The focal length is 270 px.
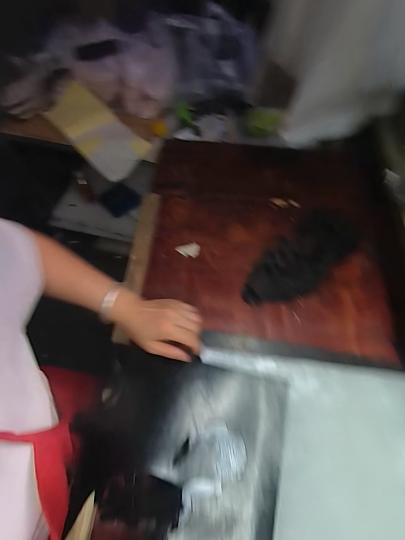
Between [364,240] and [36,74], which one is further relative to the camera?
[36,74]

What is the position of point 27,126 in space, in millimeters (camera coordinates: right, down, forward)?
(-620, -508, 968)

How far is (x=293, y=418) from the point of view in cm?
40.3

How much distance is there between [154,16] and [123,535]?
48.46 inches

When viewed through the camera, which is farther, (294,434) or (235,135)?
(235,135)

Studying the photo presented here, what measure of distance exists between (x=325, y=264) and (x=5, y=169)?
1463 millimetres

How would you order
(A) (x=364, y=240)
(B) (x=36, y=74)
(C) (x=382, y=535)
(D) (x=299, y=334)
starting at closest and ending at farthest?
(C) (x=382, y=535)
(D) (x=299, y=334)
(A) (x=364, y=240)
(B) (x=36, y=74)

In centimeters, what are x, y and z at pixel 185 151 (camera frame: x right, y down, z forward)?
(-4.4, -30.3, 70.4)

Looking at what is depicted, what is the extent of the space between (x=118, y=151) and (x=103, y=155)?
2.05 inches

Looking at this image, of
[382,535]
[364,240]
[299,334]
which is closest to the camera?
[382,535]

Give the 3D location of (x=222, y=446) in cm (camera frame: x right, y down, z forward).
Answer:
(2.8, 24.8, 38.4)

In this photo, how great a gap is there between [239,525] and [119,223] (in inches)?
46.53

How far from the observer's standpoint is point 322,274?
0.53m

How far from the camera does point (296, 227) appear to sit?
61.0 cm

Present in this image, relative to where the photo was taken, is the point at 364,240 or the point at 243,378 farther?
the point at 364,240

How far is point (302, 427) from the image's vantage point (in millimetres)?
398

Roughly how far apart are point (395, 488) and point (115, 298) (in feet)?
1.53

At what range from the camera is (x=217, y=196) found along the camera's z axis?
648 mm

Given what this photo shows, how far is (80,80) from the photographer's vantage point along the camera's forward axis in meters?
0.92

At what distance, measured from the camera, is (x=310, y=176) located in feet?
2.22

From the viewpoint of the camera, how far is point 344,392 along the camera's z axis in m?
0.42

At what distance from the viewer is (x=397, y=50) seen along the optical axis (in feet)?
1.09

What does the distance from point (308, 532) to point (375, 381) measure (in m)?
0.23
